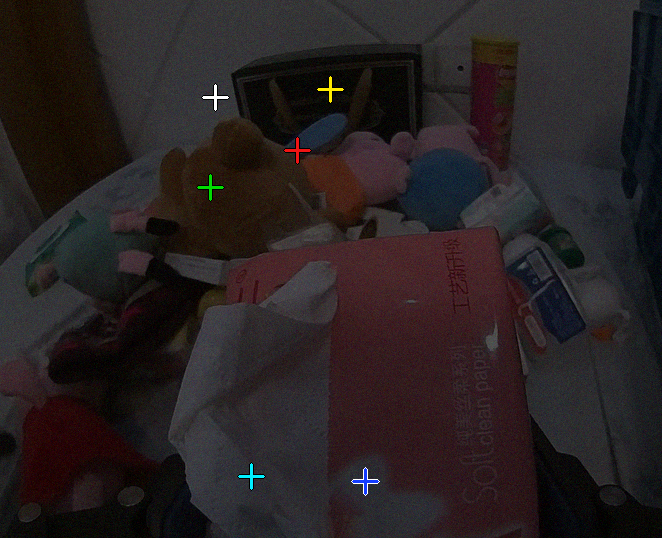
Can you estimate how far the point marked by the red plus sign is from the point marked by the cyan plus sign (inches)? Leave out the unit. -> 15.8
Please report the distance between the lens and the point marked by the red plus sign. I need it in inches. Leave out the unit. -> 17.1
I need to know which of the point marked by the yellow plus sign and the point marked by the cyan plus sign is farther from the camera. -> point marked by the yellow plus sign
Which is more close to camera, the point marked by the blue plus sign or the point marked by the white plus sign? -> point marked by the blue plus sign
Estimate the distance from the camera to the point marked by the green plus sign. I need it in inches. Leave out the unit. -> 11.6
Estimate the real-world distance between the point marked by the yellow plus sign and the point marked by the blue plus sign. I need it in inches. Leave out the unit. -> 21.4
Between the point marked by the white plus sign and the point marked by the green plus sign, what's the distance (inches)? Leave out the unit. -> 23.5
